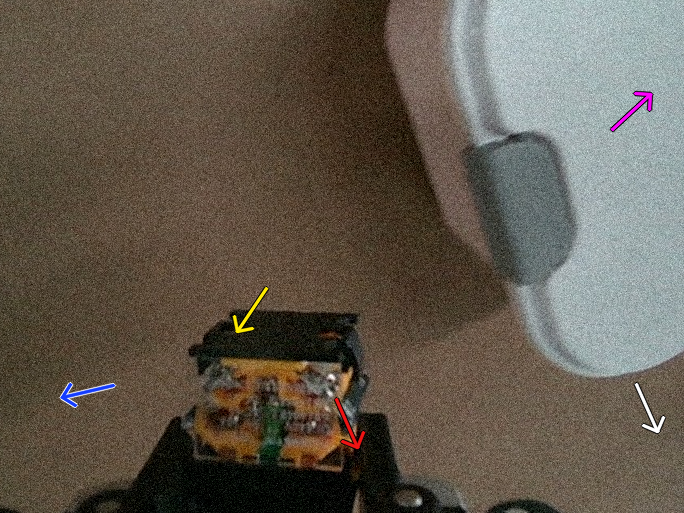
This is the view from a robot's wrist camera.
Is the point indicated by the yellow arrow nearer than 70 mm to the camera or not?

no

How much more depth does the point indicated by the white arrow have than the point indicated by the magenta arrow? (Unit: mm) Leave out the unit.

316

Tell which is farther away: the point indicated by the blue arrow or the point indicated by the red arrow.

point indicated by the blue arrow

